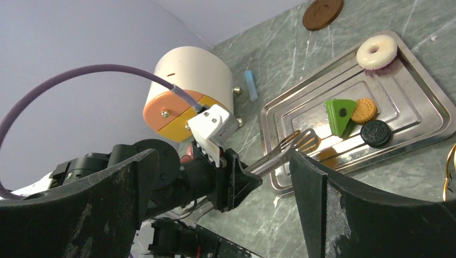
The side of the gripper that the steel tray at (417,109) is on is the right.
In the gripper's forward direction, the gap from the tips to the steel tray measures 188 millimeters.
